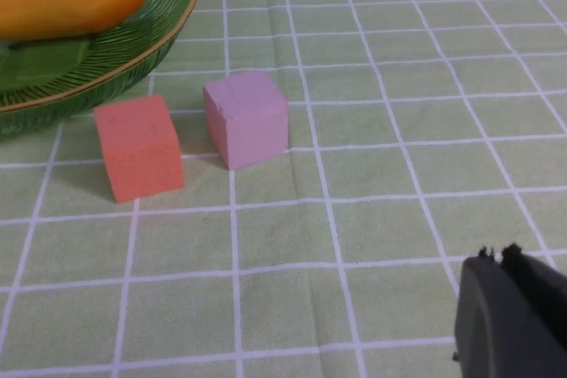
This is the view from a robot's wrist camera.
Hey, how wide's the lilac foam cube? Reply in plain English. I'd estimate 0.047 m.
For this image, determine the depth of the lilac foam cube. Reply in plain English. It's 0.294 m away.
